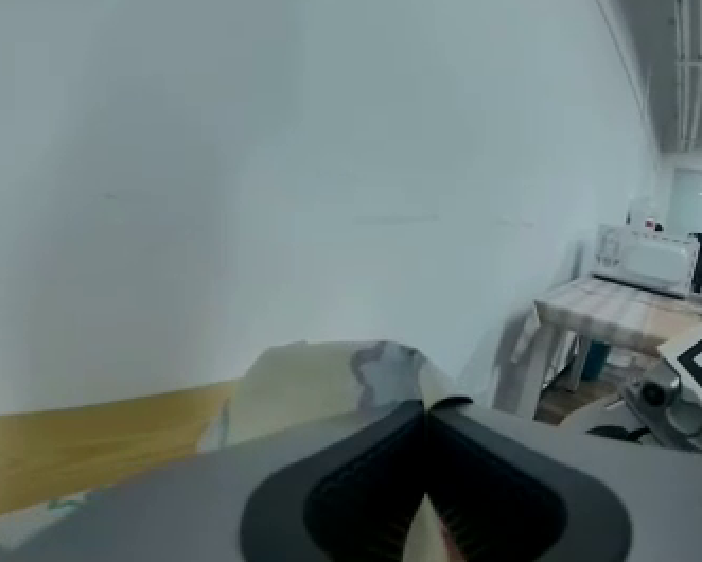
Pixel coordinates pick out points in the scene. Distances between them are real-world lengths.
Input: Give an estimate of the distance between the point at (533, 314) and the point at (181, 242).
Output: 88.7 centimetres
Input: distance from camera to the point at (533, 314)?
Output: 84.5 centimetres
Input: What's the range from the camera to the point at (181, 242)?
Output: 37.5 centimetres
Input: From this vantage point, how far off is the point at (622, 206)?
Output: 184.3 centimetres
Input: Estimate the camera's range to the point at (444, 9).
Output: 47.9 centimetres
Input: How far from the point at (667, 234) is the point at (444, 9)?
Output: 126.2 centimetres
Input: Given 43 centimetres, is the point at (667, 234) nearer the camera than that? (yes/no)
Output: no
Input: At what distance from the camera does the point at (499, 376) appear?
Output: 103.3 centimetres
